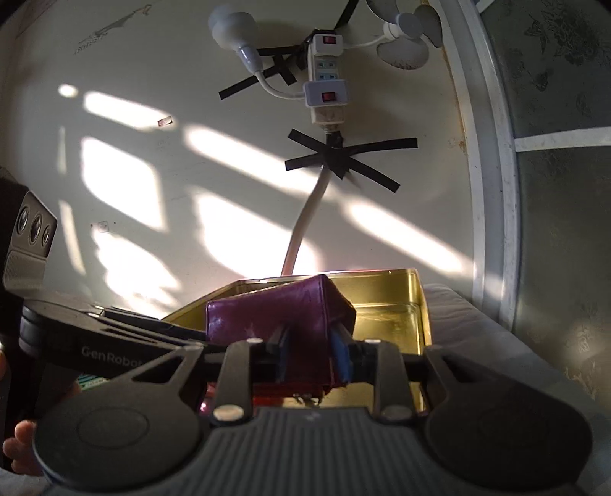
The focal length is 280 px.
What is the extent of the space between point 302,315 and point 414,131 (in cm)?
45.4

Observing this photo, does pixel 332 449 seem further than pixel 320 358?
No

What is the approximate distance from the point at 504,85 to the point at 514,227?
25.8 centimetres

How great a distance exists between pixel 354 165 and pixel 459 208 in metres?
0.218

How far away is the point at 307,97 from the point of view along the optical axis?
1.245 ft

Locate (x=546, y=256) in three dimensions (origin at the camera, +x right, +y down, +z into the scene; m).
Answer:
(0.381, -0.010, 0.348)

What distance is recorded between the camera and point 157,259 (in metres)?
0.513

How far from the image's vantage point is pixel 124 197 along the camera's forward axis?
1.581 ft

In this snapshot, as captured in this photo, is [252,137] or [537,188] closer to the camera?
[537,188]

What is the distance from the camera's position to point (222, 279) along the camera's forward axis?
0.521 meters

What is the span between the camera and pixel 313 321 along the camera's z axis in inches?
5.25

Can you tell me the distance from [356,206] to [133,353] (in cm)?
44.3

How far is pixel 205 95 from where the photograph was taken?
1.433 feet

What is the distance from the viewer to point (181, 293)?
0.528 metres

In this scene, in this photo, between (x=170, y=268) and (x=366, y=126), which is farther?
(x=170, y=268)

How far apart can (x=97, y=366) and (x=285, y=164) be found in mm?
443

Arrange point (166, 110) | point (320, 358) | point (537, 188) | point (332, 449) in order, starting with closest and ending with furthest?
point (332, 449) → point (320, 358) → point (537, 188) → point (166, 110)

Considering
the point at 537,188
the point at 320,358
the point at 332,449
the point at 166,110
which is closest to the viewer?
the point at 332,449

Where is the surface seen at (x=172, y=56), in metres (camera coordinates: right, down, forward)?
(-0.286, -0.420, 0.410)

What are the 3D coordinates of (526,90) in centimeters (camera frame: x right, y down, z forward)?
(33.9, -27.4, 28.8)

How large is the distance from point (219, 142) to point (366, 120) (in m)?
0.264

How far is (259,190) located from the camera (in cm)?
48.1

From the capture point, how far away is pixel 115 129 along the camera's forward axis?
0.445 meters
